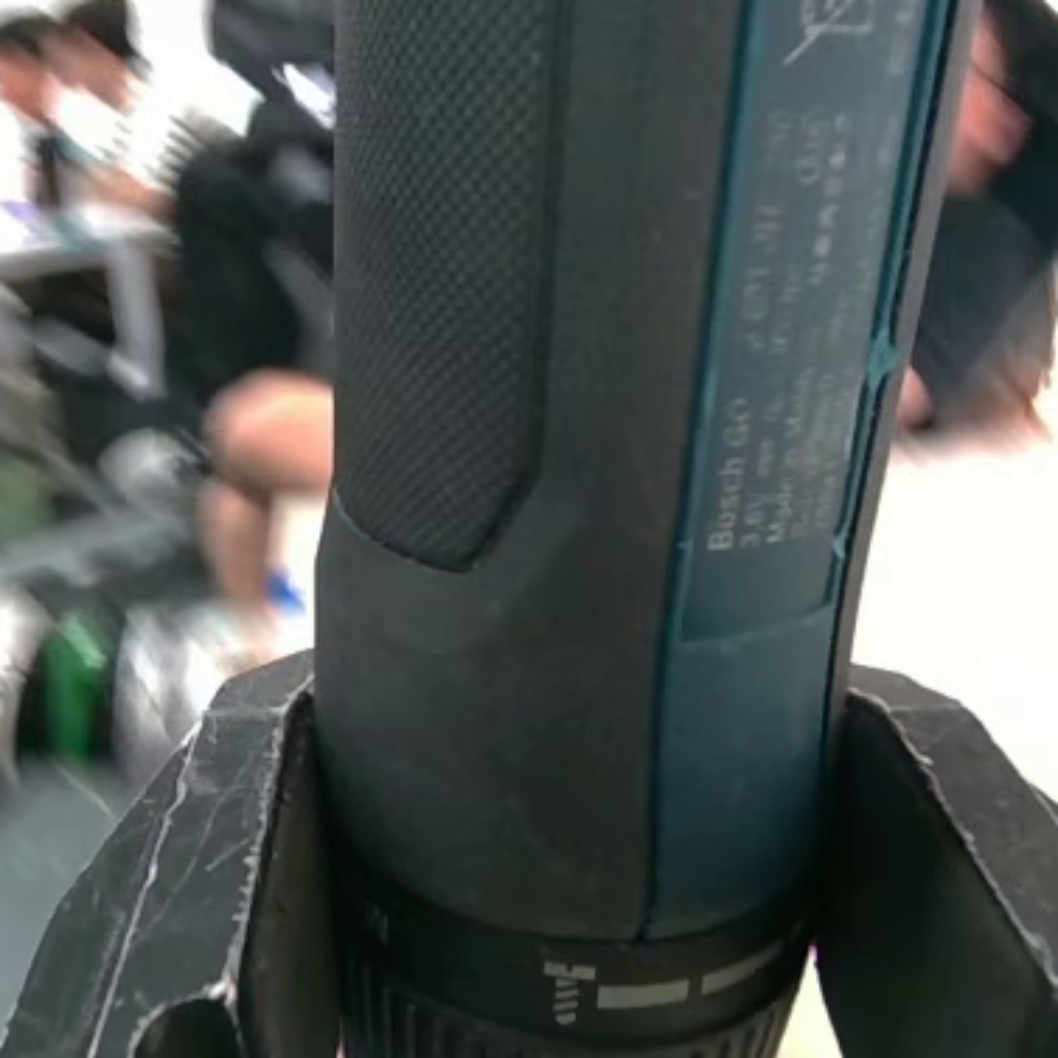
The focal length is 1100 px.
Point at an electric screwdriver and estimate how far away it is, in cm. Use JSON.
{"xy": [649, 116], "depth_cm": 5.4}
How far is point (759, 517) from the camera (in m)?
0.060
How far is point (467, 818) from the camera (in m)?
0.068
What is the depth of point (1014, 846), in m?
0.063
